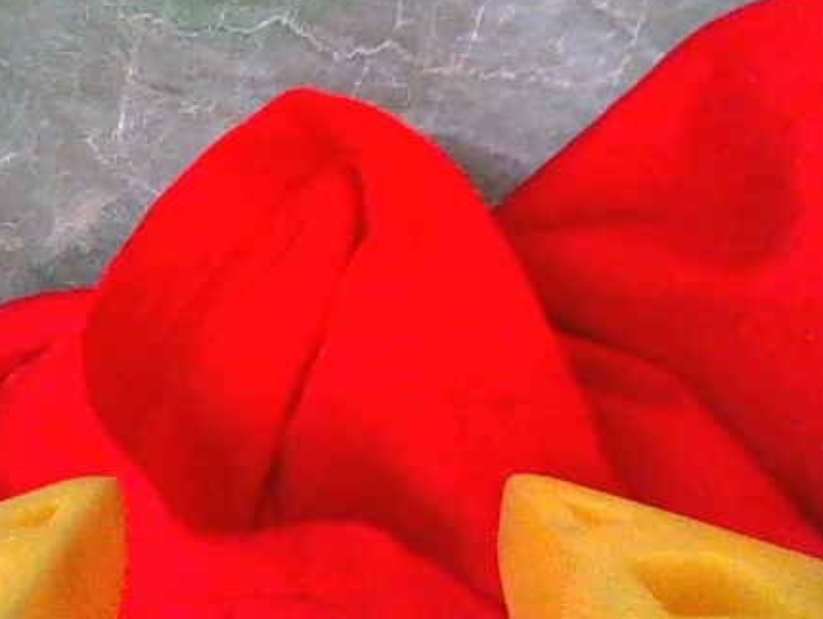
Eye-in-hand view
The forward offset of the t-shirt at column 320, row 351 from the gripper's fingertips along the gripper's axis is 1.5 in.
